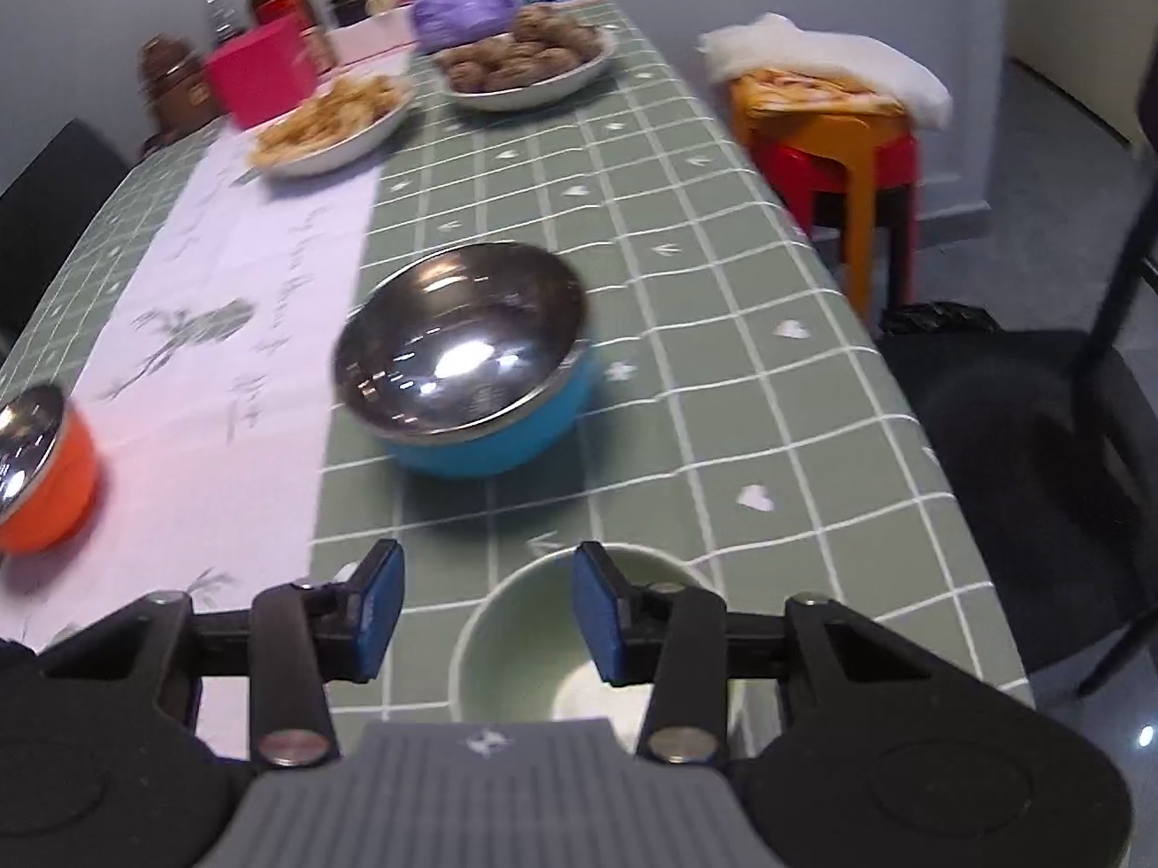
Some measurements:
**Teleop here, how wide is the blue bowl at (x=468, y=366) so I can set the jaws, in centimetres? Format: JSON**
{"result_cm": 12.3}

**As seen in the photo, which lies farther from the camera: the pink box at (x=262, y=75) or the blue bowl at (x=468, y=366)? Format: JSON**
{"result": "pink box"}

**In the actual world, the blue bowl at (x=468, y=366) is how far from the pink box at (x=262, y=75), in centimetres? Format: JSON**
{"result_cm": 72.3}

